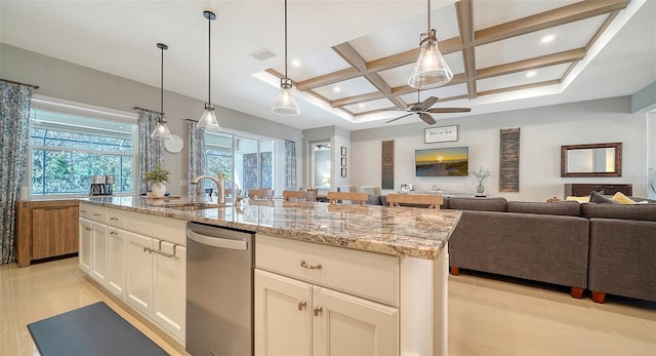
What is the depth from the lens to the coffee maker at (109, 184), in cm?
341.8
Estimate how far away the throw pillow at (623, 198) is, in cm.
281.8
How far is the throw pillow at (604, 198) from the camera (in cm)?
262.7
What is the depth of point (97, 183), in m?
3.33
